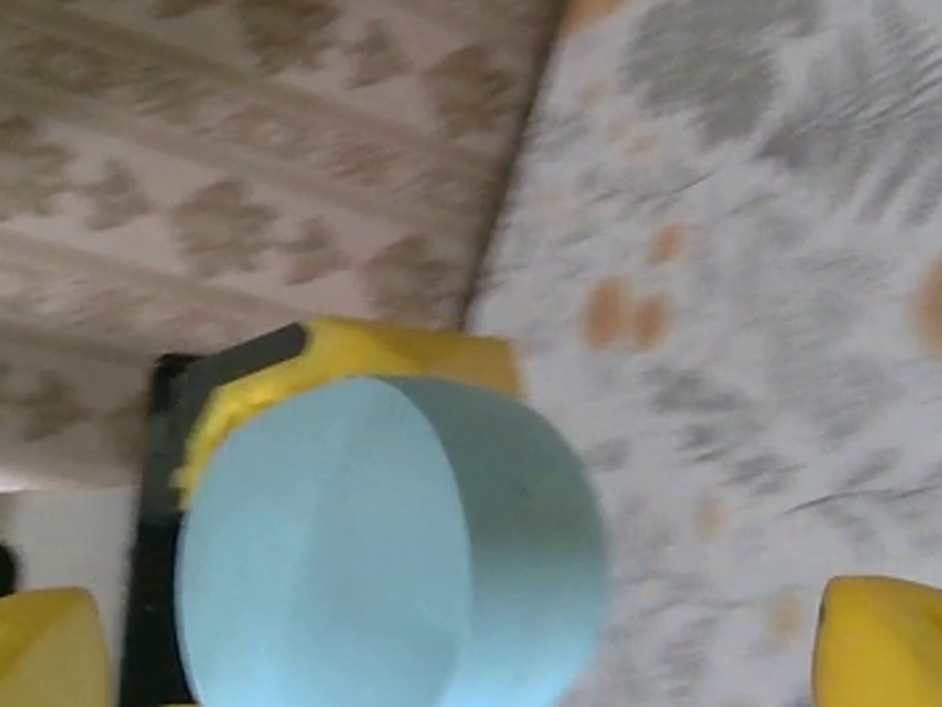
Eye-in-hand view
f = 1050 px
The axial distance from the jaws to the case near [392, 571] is 10 mm.
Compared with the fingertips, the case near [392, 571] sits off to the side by 7 mm left.
